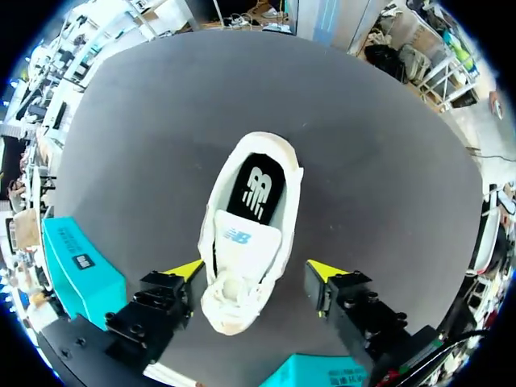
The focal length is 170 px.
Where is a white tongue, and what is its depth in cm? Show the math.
Pixel: (246, 243)
Edge pixels: (215, 240), (273, 259)
Span in the image = √((273 − 215)² + (259 − 240)²) = 61 px
Physical span ≈ 5.8 cm
Distance from the camera = focal length × physical span ÷ span in the image = 170 × 5.8 ÷ 61 = 16.2 cm
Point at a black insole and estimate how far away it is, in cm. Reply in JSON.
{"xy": [259, 187], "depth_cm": 20.5}
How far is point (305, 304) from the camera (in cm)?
23.9
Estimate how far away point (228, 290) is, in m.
0.166
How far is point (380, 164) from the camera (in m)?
0.228
